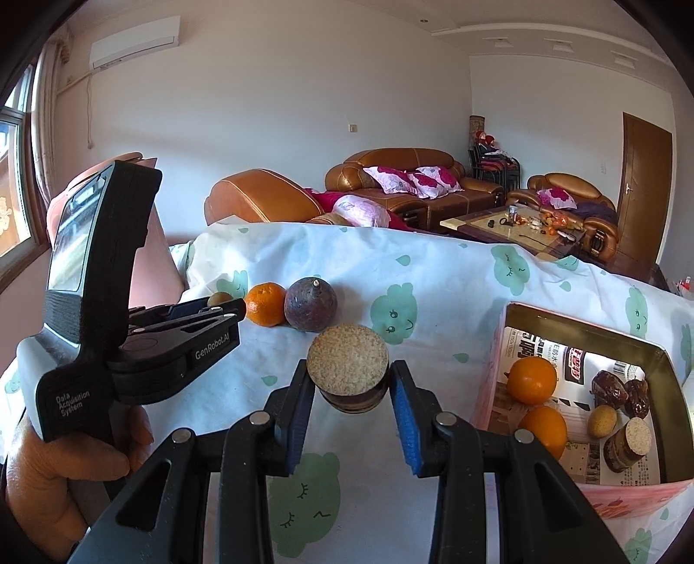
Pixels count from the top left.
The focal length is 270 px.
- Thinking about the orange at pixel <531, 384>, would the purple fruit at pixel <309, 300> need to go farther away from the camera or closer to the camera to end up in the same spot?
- closer
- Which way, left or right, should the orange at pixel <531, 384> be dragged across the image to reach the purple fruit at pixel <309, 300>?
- left
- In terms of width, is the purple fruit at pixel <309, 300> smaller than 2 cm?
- no
